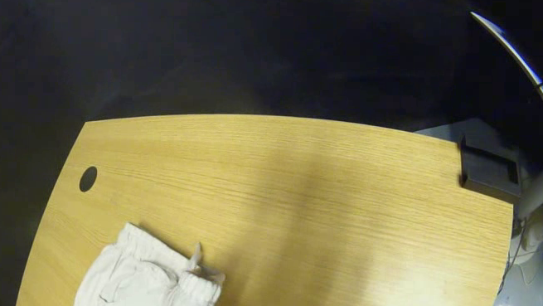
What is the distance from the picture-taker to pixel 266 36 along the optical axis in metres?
0.620

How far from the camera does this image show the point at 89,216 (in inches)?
12.93

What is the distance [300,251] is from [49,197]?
50.7 centimetres

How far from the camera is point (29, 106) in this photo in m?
0.326

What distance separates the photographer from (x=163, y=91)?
58.2 centimetres

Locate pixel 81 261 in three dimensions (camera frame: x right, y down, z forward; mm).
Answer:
(-276, 177, 285)

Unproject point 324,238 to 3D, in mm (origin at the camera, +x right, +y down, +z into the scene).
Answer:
(54, 85, 235)

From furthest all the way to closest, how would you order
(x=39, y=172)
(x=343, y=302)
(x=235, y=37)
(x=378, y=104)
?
(x=378, y=104)
(x=235, y=37)
(x=39, y=172)
(x=343, y=302)

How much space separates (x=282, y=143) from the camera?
0.306 meters

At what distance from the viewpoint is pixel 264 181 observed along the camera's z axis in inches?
11.21

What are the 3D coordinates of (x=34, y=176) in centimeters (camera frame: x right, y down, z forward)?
(-44.0, 2.3, 35.4)

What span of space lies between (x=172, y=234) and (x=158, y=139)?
169mm

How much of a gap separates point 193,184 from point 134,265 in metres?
0.134

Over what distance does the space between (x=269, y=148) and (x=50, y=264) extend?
1.424ft

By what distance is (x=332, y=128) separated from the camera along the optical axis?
11.93 inches

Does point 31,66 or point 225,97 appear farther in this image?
point 225,97

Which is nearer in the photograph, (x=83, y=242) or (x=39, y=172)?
(x=83, y=242)

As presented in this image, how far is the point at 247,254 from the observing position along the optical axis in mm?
242

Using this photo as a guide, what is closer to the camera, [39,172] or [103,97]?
[39,172]

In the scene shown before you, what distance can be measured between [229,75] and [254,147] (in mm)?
410

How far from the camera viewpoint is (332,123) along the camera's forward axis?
307 millimetres

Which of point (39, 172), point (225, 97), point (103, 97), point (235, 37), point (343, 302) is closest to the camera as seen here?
point (343, 302)

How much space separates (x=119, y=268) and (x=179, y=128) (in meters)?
0.235
